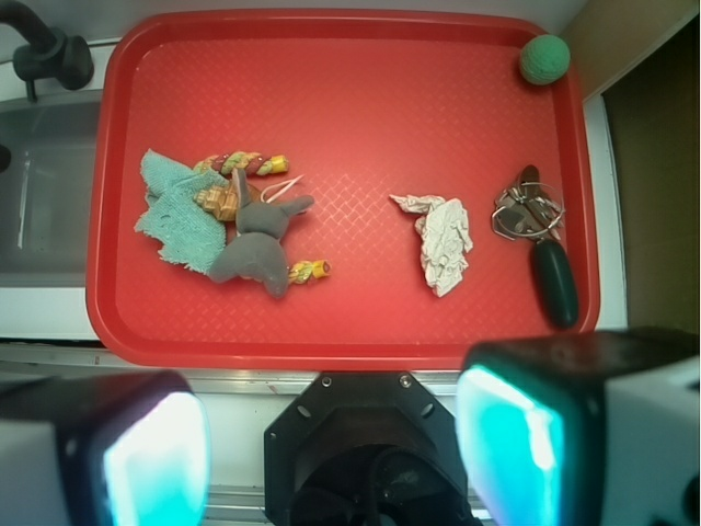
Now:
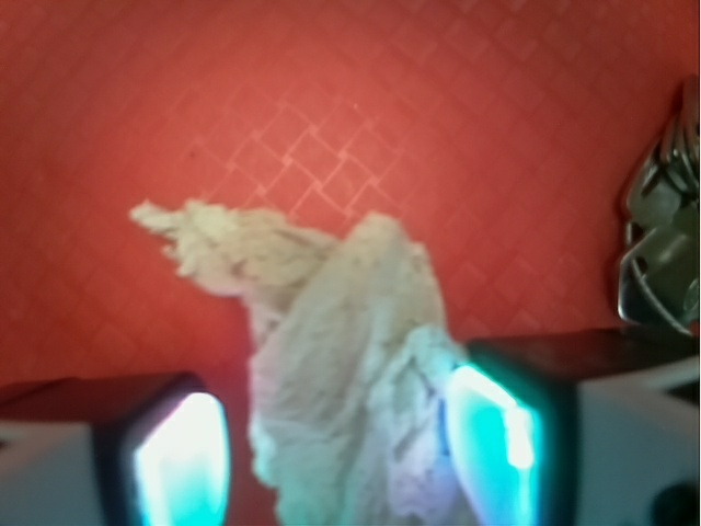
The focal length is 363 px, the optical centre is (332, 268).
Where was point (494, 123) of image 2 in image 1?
[457, 178]
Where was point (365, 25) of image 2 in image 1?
[425, 151]
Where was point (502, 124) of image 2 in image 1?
[460, 178]
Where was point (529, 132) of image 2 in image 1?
[467, 181]
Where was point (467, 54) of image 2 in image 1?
[451, 159]
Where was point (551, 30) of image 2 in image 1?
[476, 153]
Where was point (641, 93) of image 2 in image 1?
[503, 171]
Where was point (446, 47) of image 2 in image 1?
[446, 158]
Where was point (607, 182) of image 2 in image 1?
[490, 196]
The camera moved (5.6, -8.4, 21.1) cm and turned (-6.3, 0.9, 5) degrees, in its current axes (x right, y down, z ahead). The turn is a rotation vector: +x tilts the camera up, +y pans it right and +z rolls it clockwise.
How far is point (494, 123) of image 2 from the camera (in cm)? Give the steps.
In image 1: (457, 178)
Lens distortion: small
Without the rotation = (457, 178) rotated by (6.3, -0.9, -5) degrees = (445, 124)
Parallax in x = 445 − 494 = -49 px
Pixels from centre = 445 − 332 = 113 px
Depth = (focal length × move right − pixels from centre × move ahead) ÷ parallax = (363 × 5.6 − 113 × 21.1) ÷ (-49) = (2032.8 − 2384.3) ÷ (-49) = -351.5 ÷ (-49) = 7.2 cm
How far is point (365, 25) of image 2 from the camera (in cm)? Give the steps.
In image 1: (425, 151)
Lens distortion: too large to triangulate
Depth ≈ 7.5 cm
